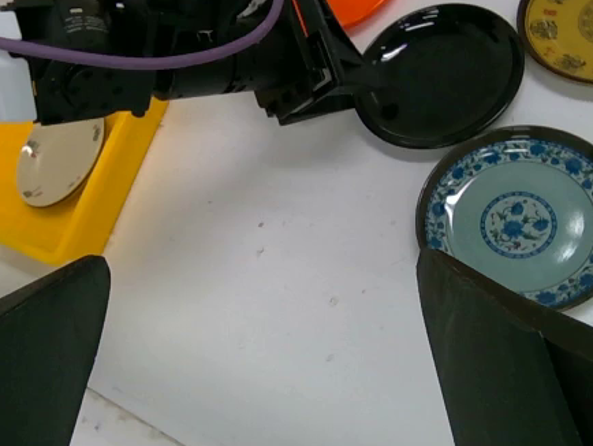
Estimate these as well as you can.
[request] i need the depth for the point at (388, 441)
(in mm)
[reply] Approx. 403 mm
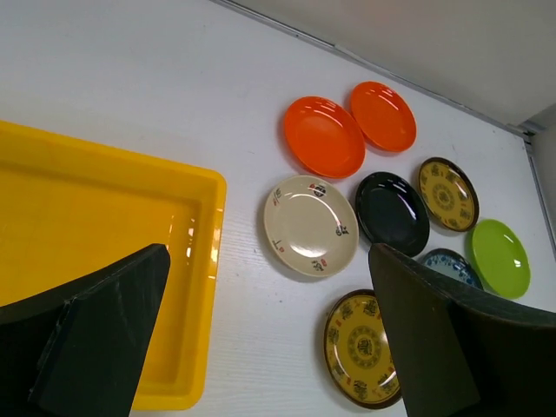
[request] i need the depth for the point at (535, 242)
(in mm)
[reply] Approx. 715 mm
